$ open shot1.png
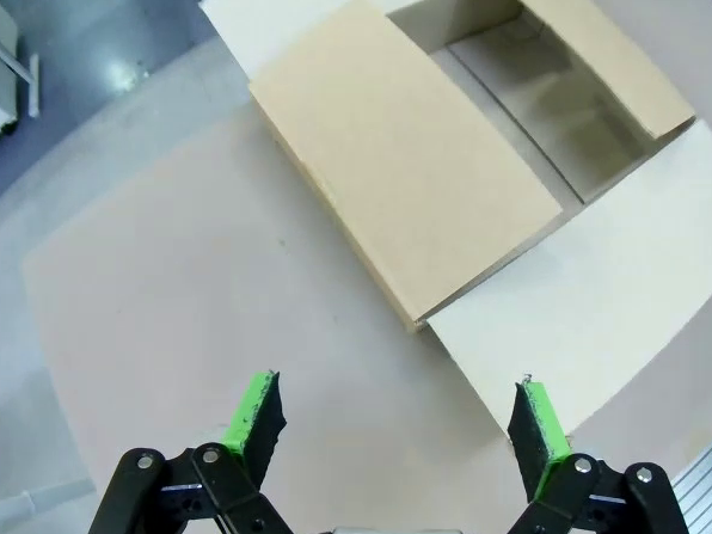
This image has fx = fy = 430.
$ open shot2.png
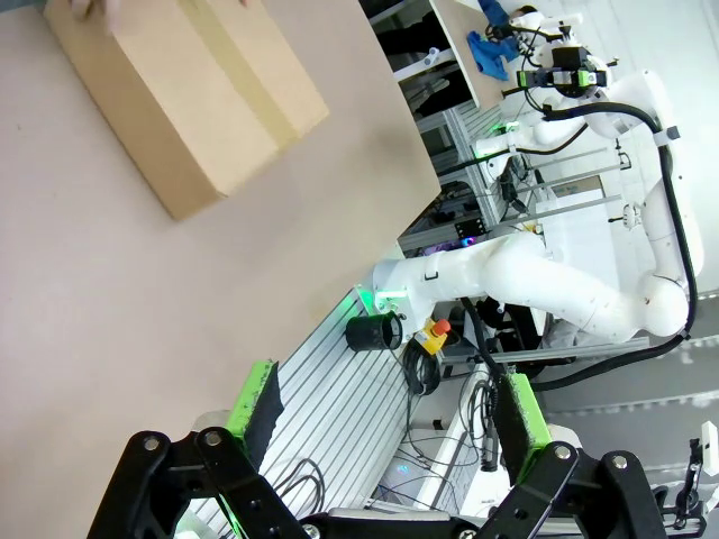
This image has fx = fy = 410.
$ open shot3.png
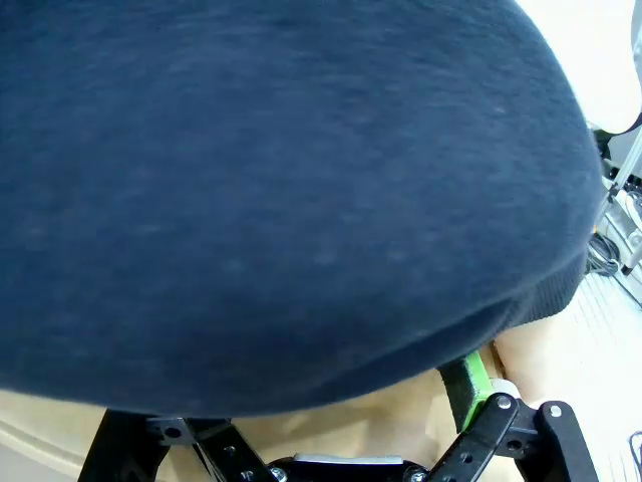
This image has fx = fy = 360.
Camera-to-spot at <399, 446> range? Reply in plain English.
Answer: The spot at <399, 446> has a depth from the camera of 227 mm.
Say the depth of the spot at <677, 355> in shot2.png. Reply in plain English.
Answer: Seen from the camera, the spot at <677, 355> in shot2.png lies at a depth of 2688 mm.
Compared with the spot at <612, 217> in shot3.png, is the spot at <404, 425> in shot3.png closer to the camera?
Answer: yes
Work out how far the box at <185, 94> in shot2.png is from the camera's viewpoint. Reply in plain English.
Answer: The box at <185, 94> in shot2.png has a depth from the camera of 371 mm.
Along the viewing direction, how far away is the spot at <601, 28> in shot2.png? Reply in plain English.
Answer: The camera is separated from the spot at <601, 28> in shot2.png by 2296 mm.
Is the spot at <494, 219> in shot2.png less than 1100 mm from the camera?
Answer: no
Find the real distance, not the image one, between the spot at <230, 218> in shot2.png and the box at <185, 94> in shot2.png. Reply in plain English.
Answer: The segment joining the spot at <230, 218> in shot2.png and the box at <185, 94> in shot2.png has a length of 193 mm.
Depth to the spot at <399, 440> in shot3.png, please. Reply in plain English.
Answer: Along the camera's viewing axis, the spot at <399, 440> in shot3.png is 231 mm out.
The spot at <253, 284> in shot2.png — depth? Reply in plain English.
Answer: Relative to the camera, the spot at <253, 284> in shot2.png sits at a depth of 541 mm.
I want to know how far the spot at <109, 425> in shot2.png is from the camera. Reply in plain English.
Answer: The distance from the camera to the spot at <109, 425> in shot2.png is 352 mm.
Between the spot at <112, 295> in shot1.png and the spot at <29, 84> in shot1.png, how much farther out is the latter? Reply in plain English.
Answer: Measured from the camera, the spot at <29, 84> in shot1.png sits behind the spot at <112, 295> in shot1.png by 976 mm.
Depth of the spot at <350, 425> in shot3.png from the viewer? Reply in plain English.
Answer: Looking through the camera, the spot at <350, 425> in shot3.png is about 238 mm away.
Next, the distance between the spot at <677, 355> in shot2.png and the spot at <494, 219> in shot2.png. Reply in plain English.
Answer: A string stretched from the spot at <677, 355> in shot2.png to the spot at <494, 219> in shot2.png would measure 2433 mm.
